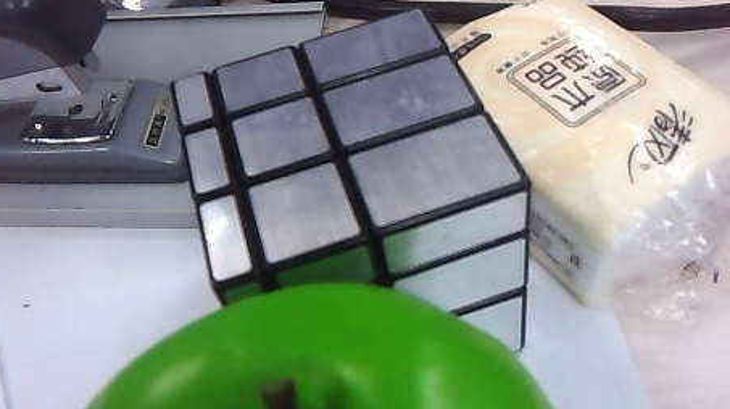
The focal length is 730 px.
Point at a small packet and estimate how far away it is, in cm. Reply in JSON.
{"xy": [647, 163], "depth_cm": 15.9}
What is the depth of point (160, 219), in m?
0.206
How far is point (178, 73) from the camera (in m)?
0.233
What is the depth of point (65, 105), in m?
0.213
